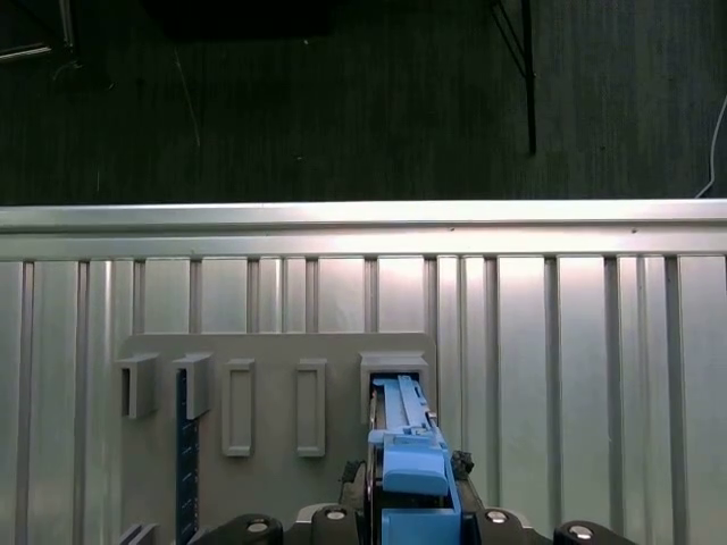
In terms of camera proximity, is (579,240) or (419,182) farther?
(419,182)

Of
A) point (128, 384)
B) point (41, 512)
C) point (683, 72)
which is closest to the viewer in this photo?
point (128, 384)

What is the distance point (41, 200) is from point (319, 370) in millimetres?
1196

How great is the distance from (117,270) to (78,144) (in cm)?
106.0

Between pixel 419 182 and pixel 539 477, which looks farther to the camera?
pixel 419 182

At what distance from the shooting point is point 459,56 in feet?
3.598

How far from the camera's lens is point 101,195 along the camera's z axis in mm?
1124

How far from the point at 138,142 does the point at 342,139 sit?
0.517 m

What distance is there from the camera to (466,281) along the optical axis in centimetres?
29.6

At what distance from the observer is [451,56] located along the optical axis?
1.097 m

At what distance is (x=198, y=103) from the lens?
1.116 m

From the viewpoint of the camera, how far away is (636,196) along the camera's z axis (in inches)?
40.99

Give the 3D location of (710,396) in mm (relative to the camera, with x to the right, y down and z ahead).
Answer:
(226, 78, 289)

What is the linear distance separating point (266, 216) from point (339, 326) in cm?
8.7

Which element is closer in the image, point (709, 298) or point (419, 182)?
point (709, 298)

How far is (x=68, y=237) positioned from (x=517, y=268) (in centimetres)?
30.1

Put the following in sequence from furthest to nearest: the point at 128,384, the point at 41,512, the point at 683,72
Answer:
the point at 683,72 → the point at 41,512 → the point at 128,384

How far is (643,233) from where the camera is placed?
0.294m

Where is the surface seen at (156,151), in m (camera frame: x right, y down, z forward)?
(-0.518, -0.315, 1.118)

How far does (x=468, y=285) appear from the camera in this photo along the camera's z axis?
0.296 m

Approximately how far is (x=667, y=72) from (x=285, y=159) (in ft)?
3.093

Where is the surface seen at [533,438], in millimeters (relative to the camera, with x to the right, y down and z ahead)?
(111, 105, 292)

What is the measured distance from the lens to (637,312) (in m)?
0.292
